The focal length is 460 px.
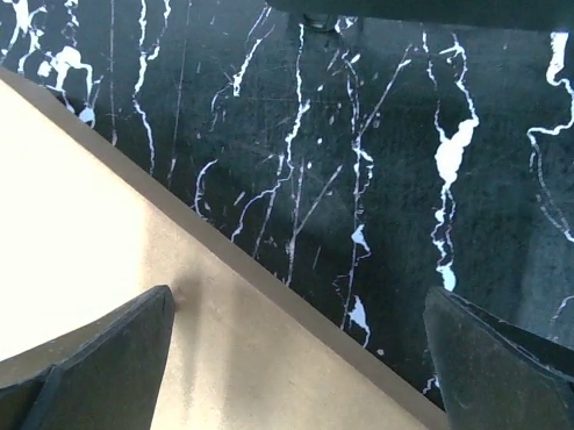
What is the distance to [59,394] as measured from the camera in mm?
79

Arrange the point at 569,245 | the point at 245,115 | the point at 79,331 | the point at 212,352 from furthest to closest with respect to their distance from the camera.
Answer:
the point at 245,115, the point at 569,245, the point at 212,352, the point at 79,331

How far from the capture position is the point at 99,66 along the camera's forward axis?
228mm

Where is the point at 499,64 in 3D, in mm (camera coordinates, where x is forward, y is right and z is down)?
(186, 87, -62)

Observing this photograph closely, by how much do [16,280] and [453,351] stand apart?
0.151m

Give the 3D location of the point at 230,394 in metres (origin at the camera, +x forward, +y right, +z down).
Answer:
(0.147, -0.018, 0.059)

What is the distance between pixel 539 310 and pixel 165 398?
149 millimetres

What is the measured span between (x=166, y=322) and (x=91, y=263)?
0.039m

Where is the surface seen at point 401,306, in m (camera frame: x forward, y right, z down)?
(0.193, 0.049, 0.039)

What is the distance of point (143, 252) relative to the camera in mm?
153

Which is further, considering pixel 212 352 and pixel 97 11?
pixel 97 11

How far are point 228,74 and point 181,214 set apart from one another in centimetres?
7.9

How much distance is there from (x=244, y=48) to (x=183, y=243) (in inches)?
4.19

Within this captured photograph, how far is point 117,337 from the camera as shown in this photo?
0.105m

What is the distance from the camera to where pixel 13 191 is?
16.7 centimetres

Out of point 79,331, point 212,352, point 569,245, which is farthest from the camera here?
point 569,245

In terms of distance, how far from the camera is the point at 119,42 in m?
0.226

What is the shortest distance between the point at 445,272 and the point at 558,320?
48 millimetres

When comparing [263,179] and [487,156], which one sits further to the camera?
[263,179]

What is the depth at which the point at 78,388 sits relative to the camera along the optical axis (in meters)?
0.086

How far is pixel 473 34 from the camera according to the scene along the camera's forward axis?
0.618ft

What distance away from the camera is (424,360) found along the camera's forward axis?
190 mm

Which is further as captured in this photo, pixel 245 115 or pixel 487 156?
pixel 245 115
